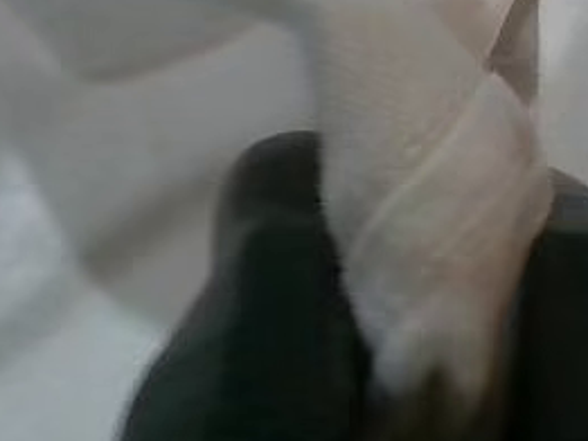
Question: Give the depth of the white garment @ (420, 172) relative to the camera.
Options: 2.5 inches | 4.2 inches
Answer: 2.5 inches

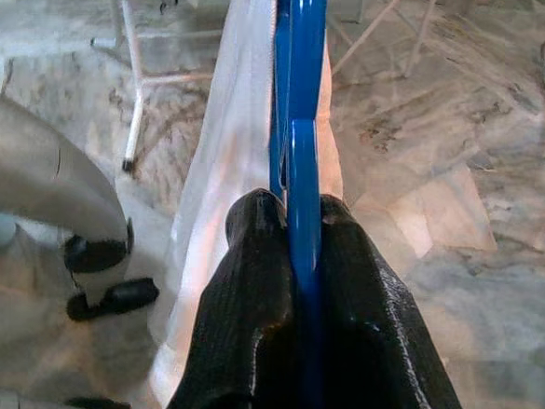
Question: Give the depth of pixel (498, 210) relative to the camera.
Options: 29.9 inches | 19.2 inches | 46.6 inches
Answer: 46.6 inches

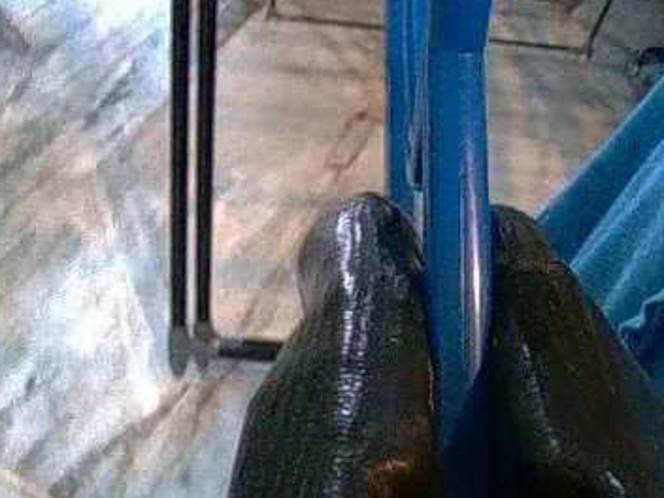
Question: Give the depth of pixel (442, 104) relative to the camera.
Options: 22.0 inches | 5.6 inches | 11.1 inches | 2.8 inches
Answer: 2.8 inches

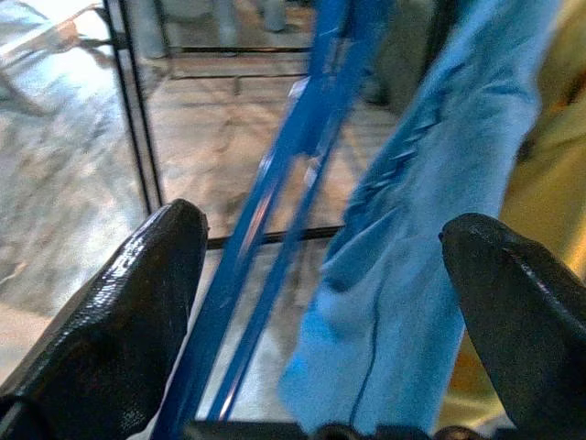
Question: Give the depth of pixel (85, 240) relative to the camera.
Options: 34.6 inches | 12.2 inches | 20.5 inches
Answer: 34.6 inches

